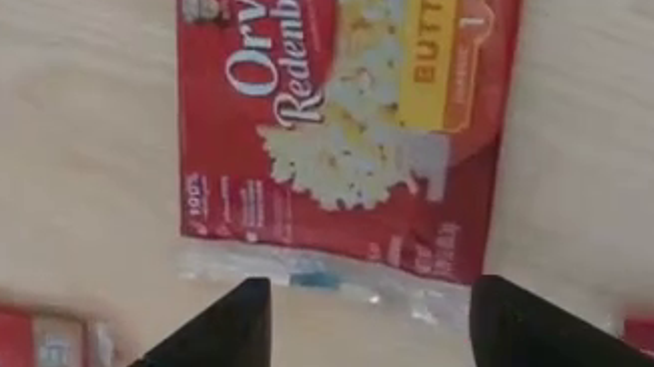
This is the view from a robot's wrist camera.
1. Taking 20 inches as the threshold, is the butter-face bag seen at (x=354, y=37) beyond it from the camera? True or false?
False
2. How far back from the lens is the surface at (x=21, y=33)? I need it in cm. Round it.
24
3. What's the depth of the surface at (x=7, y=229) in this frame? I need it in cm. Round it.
27
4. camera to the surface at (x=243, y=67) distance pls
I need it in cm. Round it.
20
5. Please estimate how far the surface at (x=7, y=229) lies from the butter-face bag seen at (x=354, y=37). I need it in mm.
177
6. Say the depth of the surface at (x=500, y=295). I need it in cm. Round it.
10
